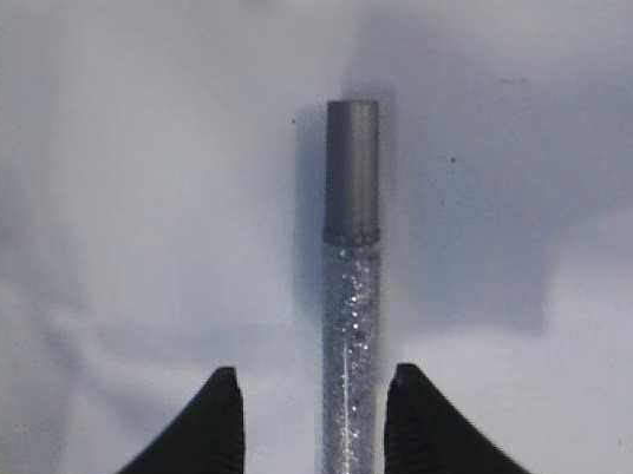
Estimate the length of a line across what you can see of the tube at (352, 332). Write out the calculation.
Physical size ≈ 1.4 cm
Endpoints: (322, 332), (377, 333)
Size in the image = √((377 − 322)² + (333 − 332)²) = 55 px
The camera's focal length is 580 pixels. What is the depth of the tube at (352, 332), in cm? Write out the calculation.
Distance = focal length × physical size / size in the image = 580 × 1.4 / 55 = 14.8 cm
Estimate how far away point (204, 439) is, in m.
0.09
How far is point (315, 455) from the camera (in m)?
0.17
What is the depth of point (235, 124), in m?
0.14
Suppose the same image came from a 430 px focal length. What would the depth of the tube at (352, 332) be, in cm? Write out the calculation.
Distance = focal length × physical size / size in the image = 430 × 1.4 / 55 = 10.9 cm
